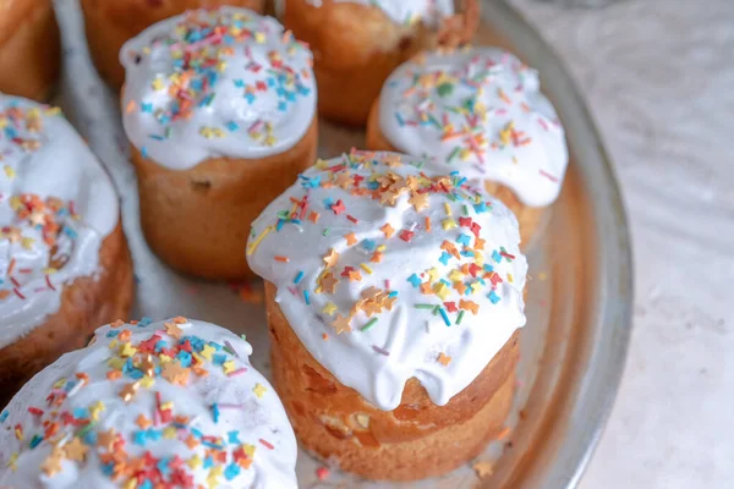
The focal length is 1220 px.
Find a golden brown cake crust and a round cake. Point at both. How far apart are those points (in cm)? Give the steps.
Golden brown cake crust: pixel (385, 429), depth: about 36.1 cm
Round cake: pixel (392, 313), depth: about 33.7 cm
Offset across the image: about 3.6 cm
Depth offset = 36.1 - 33.7 = 2.4 cm
Total distance = sqrt(offset across the image^2 + depth offset^2) = sqrt(3.6^2 + 2.4^2) = 4.3 cm
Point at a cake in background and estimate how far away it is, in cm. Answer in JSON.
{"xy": [215, 132], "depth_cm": 38.3}
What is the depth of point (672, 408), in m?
0.432
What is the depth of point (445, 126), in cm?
40.4
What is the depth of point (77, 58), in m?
0.475
